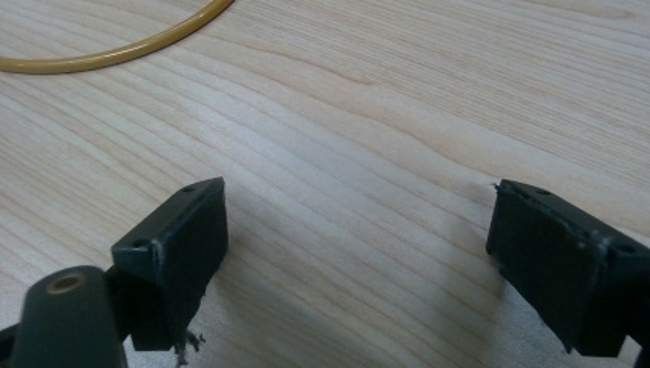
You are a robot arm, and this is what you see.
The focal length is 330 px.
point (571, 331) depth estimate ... 6 cm
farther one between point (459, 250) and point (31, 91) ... point (31, 91)
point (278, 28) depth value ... 15 cm
